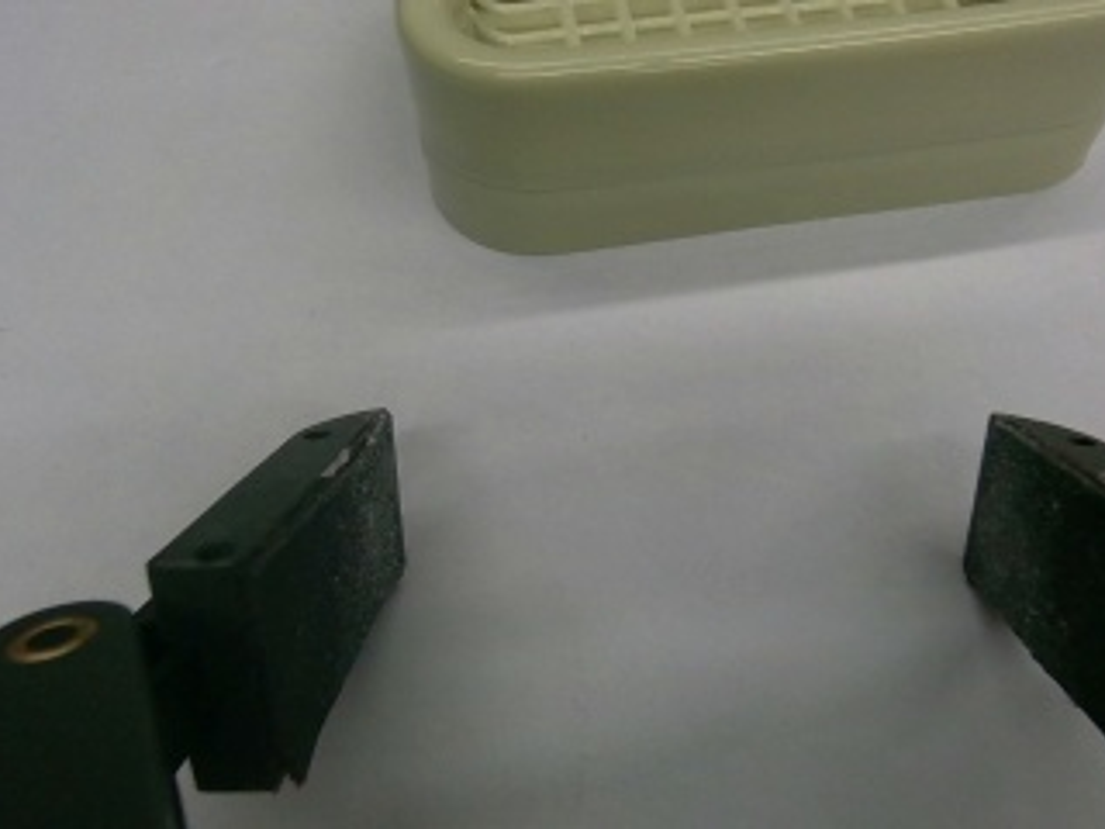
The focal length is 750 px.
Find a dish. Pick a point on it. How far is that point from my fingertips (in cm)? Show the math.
Where the fingertips would meet: at (675, 464), depth: about 11.4 cm
Dish: at (778, 119), depth: about 11.1 cm
Ahead = object depth - fingertip depth = 11.1 - 11.4 = -0.3 cm
Right of the fingertips: about 1.5 cm
Down from the fingertips: about -5.1 cm
Total distance = sqrt(ahead^2 + right^2 + down^2) = sqrt((-0.3)^2 + 1.5^2 + (-5.1)^2) = 5.3 cm
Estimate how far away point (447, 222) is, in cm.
13.1
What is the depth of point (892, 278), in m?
0.12
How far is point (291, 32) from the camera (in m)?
0.16
